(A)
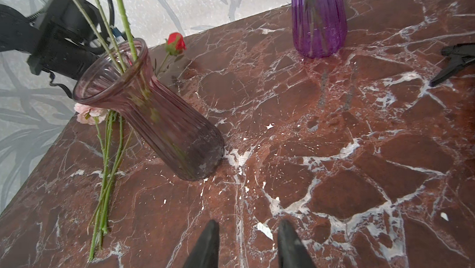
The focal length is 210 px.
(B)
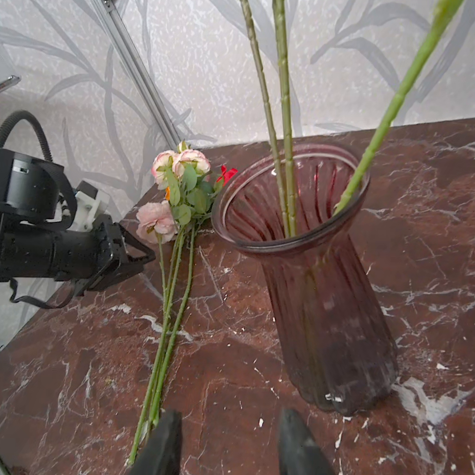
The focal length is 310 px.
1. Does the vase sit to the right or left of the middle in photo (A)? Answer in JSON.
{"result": "left"}
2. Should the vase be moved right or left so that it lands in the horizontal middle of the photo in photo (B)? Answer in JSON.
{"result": "left"}
